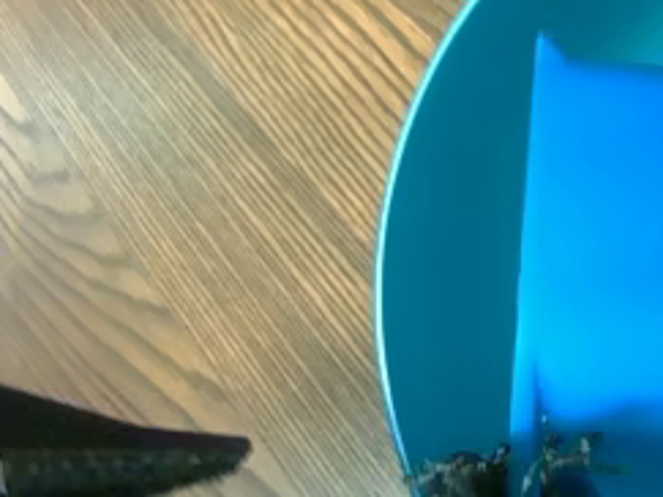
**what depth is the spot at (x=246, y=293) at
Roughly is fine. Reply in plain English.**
14 in, roughly.

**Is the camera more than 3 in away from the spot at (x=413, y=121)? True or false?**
true

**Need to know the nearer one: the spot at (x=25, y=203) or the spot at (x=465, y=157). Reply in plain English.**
The spot at (x=465, y=157) is nearer.

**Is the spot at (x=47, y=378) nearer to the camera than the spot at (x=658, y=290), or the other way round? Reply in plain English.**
The spot at (x=658, y=290) sits closer.

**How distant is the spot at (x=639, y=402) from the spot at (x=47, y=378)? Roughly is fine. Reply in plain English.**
approx 16 in

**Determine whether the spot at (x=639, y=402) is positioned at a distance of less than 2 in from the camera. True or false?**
false

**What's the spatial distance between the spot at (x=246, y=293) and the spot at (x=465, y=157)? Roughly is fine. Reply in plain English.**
Estimated: 8 in.

